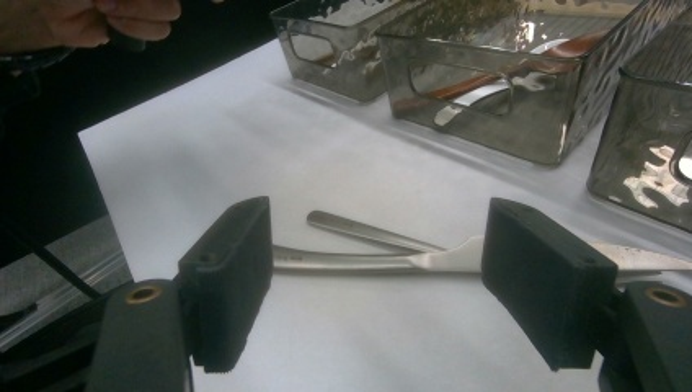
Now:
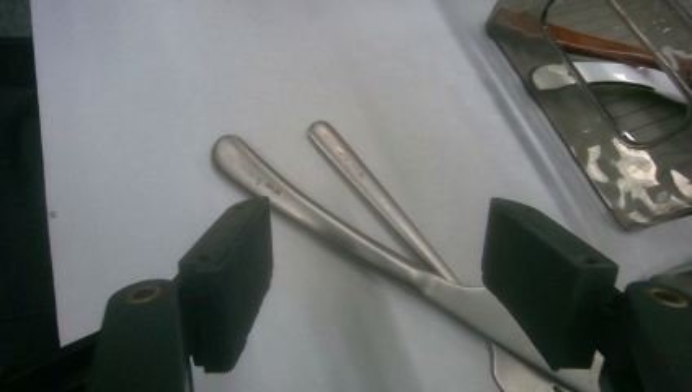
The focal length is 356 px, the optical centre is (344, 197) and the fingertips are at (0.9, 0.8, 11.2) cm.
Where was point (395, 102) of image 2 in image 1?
[356, 179]
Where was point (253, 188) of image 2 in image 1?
[283, 265]
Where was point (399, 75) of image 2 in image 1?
[352, 165]
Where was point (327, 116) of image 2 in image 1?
[315, 207]
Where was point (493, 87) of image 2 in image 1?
[415, 140]
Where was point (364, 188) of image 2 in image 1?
[355, 231]
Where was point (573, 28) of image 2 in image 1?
[440, 87]
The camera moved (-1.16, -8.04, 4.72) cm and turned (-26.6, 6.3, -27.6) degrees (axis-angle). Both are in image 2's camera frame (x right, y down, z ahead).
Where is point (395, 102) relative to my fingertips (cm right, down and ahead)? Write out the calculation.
Match in image 1: (356, 179)
Lens distortion: small
With the camera's turn undone = (356, 179) rotated by (26.6, -6.3, 27.6) degrees = (368, 2)
Parallax in y = 2 − 102 = -100 px
Pixels from centre = 2 − 197 = -195 px
Depth = (focal length × move down − pixels from centre × move ahead) / parallax = (356 × (-8.04) − (-195) × 4.72) / (-100) = (-2862.24 − (-920.4)) / (-100) = -1941.84 / (-100) = 19.4 cm
Right of the camera = (x − centre x) × depth / focal length = (395 − 344) × 19.4 / 356 = 2.8 cm
Down from the camera = (y − centre y) × depth / focal length = (102 − 197) × 19.4 / 356 = -5.2 cm
Offset = (right, down, depth) − fingertips = (2.8, -5.2, 19.4) − (0.9, 0.8, 11.2) = (1.9, -6.0, 8.2) cm
Would closing now pinch that exact spot? no
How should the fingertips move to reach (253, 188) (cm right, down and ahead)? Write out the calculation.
Match in image 1: (283, 265)
Lens distortion: small
With the camera's turn undone = (283, 265) rotated by (26.6, -6.3, 27.6) degrees = (254, 53)
Parallax in y = 53 − 188 = -135 px
Pixels from centre = 53 − 197 = -144 px
Depth = (focal length × move down − pixels from centre × move ahead) / parallax = (356 × (-8.04) − (-144) × 4.72) / (-135) = (-2862.24 − (-679.68)) / (-135) = -2182.56 / (-135) = 16.2 cm
Right of the camera = (x − centre x) × depth / focal length = (253 − 344) × 16.2 / 356 = -4.1 cm
Down from the camera = (y − centre y) × depth / focal length = (188 − 197) × 16.2 / 356 = -0.4 cm
Offset = (right, down, depth) − fingertips = (-4.1, -0.4, 16.2) − (0.9, 0.8, 11.2) = (-5.0, -1.2, 5.0) cm
Would closing now pinch that exact spot? no
